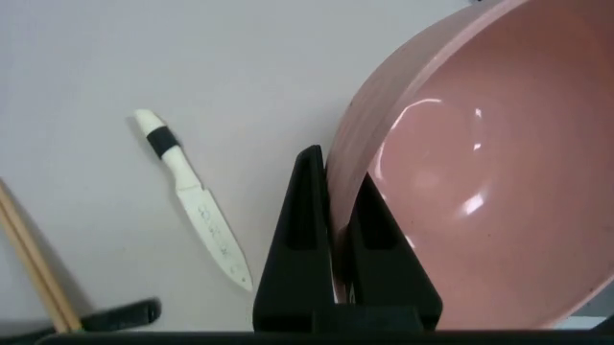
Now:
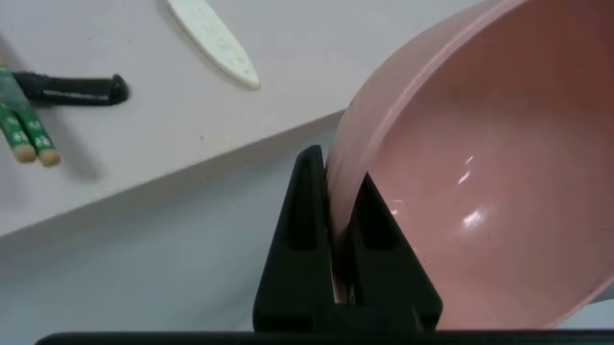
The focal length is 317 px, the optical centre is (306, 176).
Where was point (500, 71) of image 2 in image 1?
out of view
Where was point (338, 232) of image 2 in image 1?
on the gripper
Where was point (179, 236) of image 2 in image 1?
out of view
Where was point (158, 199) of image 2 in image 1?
out of view
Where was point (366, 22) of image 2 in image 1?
hidden
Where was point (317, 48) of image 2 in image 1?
hidden
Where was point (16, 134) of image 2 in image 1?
out of view
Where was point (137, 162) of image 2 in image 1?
out of view
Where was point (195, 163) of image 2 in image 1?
out of view
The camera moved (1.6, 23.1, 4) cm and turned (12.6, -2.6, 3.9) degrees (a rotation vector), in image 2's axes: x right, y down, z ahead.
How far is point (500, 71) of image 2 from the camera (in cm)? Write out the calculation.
Match in image 1: out of view, so can't triangulate
Depth by eye ≈ 12.5 cm
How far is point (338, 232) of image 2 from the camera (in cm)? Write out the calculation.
Match in image 1: it moves with the camera, so can't triangulate
Depth by eye ≈ 8.5 cm
